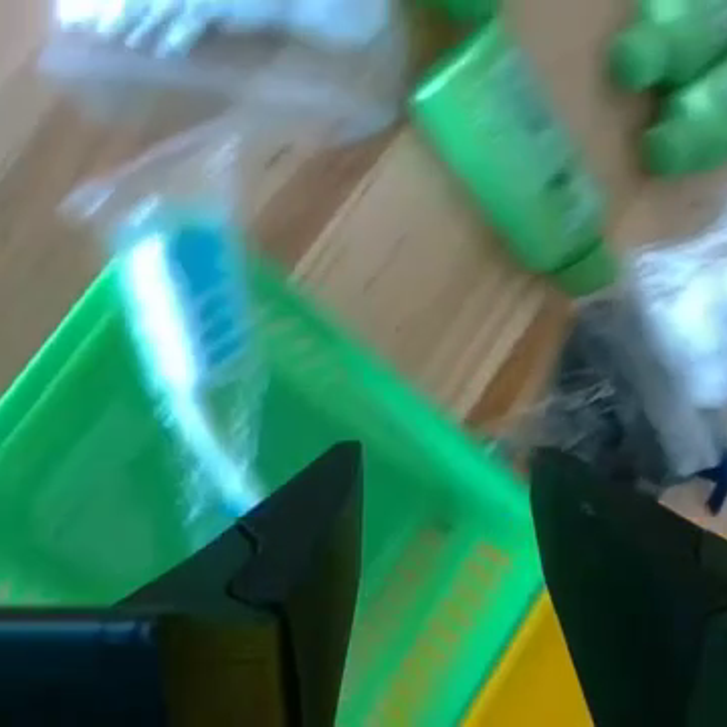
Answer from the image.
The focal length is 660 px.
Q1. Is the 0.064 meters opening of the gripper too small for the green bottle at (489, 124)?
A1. No.

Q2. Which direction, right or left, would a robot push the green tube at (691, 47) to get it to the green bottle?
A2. left

